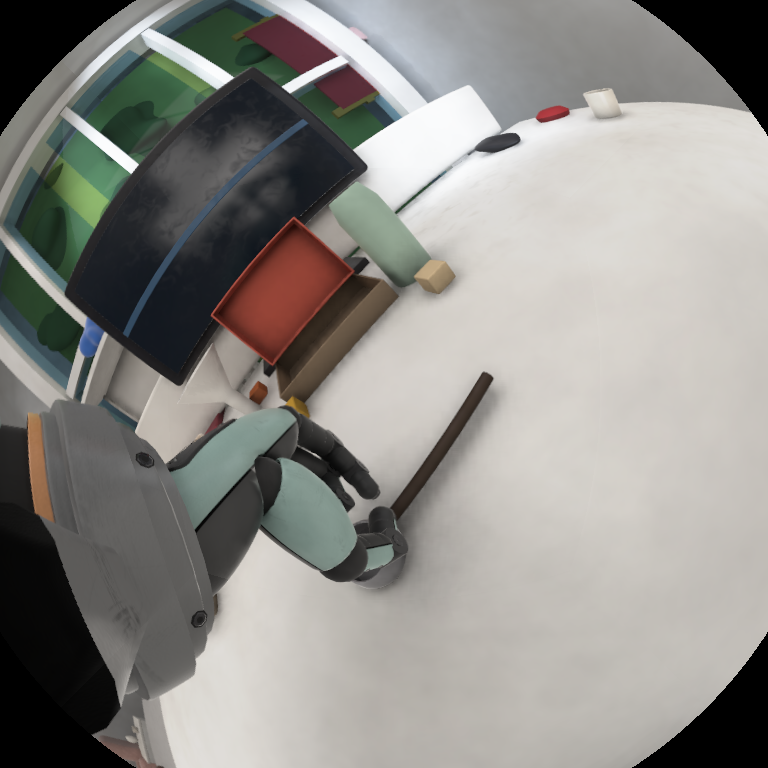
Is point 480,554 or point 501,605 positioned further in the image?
point 480,554

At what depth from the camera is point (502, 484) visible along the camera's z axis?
12.5cm

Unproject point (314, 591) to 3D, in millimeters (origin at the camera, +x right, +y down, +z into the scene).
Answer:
(-50, 150, 156)

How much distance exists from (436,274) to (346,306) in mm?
187

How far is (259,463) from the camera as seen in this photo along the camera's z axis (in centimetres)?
7.1

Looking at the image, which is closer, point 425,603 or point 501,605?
point 501,605

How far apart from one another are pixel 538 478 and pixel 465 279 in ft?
0.639

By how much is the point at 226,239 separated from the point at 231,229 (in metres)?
0.021

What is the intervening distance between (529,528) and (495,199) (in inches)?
15.29

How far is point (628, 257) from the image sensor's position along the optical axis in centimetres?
12.8

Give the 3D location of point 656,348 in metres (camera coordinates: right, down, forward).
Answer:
(0.146, -0.019, 0.095)

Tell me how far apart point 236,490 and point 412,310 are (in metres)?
0.248

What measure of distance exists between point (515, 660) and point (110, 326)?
72.0 centimetres

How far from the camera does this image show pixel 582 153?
22.6cm

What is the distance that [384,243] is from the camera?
0.270 metres

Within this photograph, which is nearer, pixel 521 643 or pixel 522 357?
pixel 521 643

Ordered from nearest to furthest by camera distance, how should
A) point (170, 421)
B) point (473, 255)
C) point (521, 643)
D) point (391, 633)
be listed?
1. point (521, 643)
2. point (391, 633)
3. point (473, 255)
4. point (170, 421)

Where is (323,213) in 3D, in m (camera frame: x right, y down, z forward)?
(-0.127, -0.358, 0.493)

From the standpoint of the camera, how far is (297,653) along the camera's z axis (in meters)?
0.126

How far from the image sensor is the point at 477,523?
0.398 ft

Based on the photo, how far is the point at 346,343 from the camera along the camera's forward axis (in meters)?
0.309

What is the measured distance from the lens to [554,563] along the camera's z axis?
85mm

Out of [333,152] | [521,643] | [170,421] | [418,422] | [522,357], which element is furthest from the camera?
[170,421]
